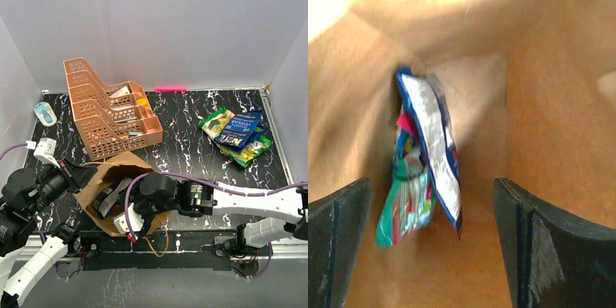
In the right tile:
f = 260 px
- how far is the teal wrapper @ (404, 205) in front of gripper along the direction its pointing
[A] 3.4 centimeters
[B] 9.1 centimeters
[C] 5.6 centimeters
- [C]
- Where does the teal wrapper @ (404, 205) sit, left or right, with respect to the gripper?
[A] right
[B] left
- [B]
